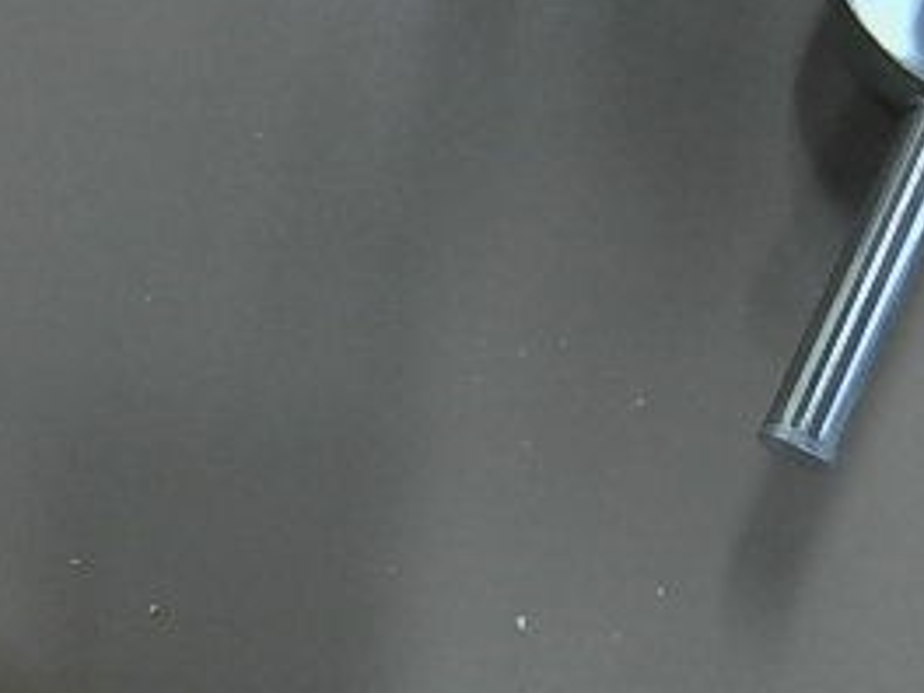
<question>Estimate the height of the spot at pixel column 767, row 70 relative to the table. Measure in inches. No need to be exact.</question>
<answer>around 0 in</answer>
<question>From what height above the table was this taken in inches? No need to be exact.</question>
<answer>around 17 in</answer>
